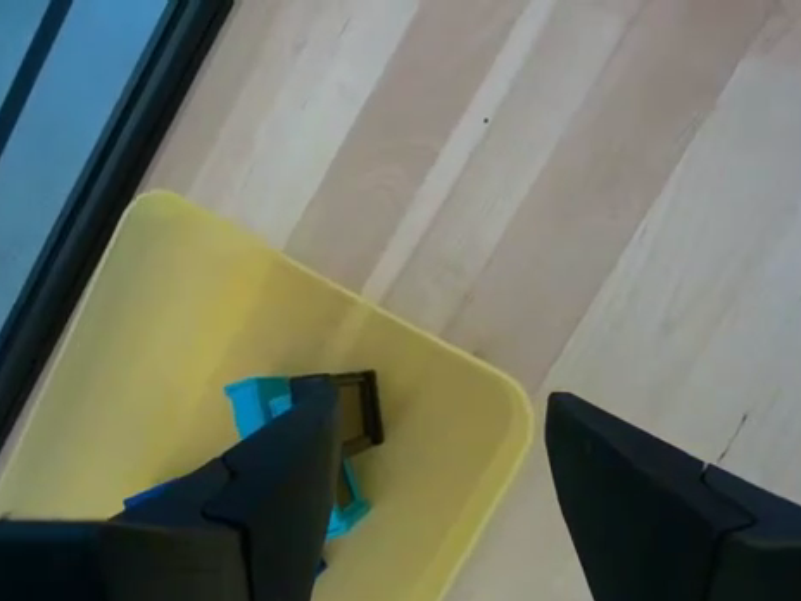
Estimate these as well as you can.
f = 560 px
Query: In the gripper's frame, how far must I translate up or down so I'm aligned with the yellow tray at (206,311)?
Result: Down 4.3 cm
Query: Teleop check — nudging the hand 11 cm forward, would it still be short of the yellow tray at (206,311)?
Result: Yes
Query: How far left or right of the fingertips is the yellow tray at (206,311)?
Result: Left 10.8 cm
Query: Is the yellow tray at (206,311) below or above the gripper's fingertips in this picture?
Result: Above
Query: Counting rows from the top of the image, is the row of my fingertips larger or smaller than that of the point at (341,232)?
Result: Larger
